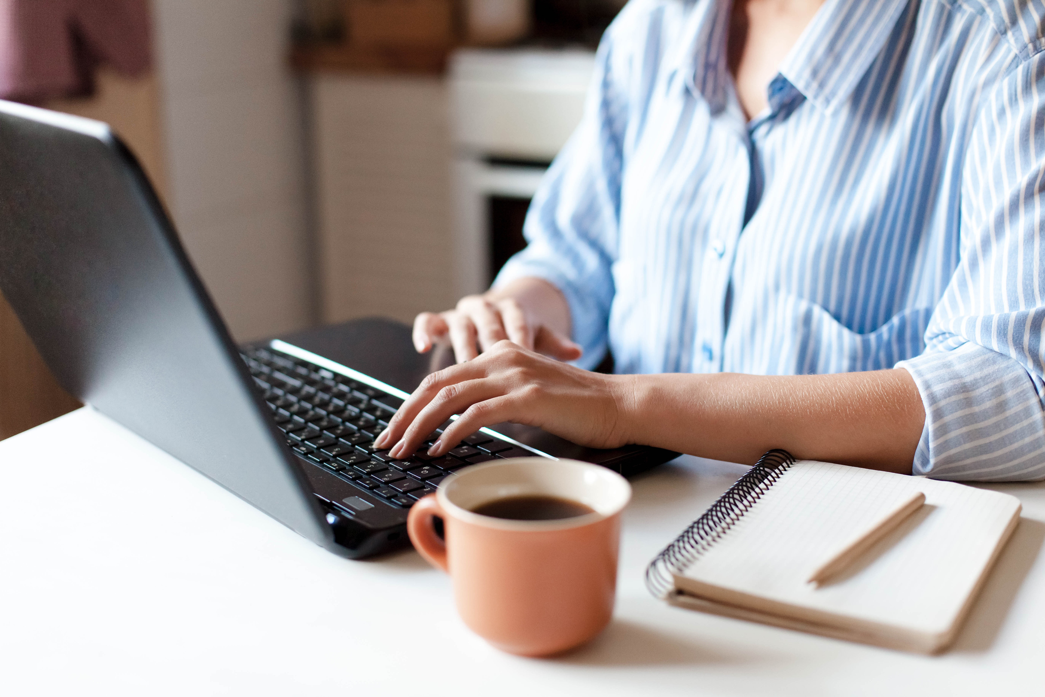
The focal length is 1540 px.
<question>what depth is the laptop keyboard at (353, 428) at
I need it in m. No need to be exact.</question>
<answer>Close to 1.05 m.</answer>
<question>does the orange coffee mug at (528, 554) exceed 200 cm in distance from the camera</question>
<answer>nope</answer>
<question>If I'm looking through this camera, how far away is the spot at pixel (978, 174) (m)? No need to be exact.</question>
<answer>1.12 m from the camera.</answer>
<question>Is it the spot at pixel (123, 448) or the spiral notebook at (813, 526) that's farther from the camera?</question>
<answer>The spot at pixel (123, 448) is further.</answer>
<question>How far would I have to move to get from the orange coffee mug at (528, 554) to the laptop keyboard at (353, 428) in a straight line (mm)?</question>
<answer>It comes to 282 mm.</answer>
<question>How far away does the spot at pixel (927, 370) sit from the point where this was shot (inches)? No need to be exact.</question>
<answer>Looks like 41 in.</answer>
